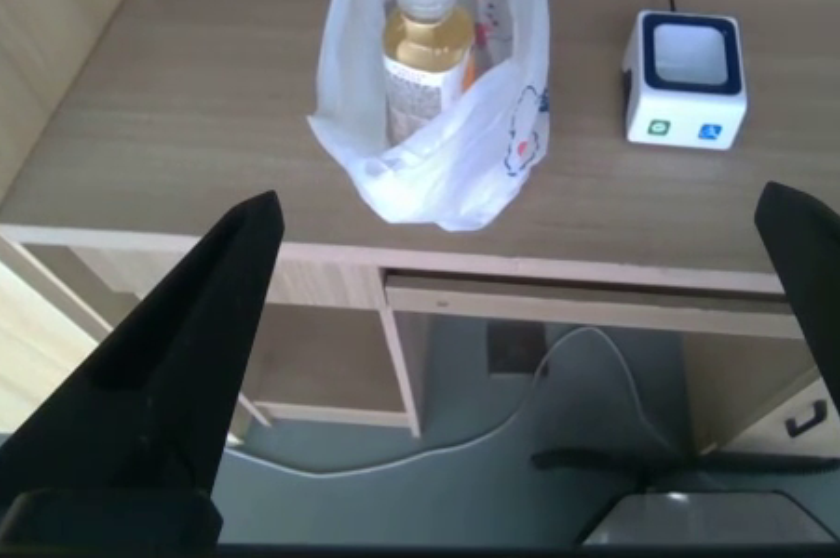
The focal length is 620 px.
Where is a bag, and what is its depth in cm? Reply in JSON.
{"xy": [442, 179], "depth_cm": 42.1}
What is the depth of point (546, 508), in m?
1.045
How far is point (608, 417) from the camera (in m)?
1.124
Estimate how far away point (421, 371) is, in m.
1.043
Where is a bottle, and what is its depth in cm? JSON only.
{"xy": [429, 36], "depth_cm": 42.6}
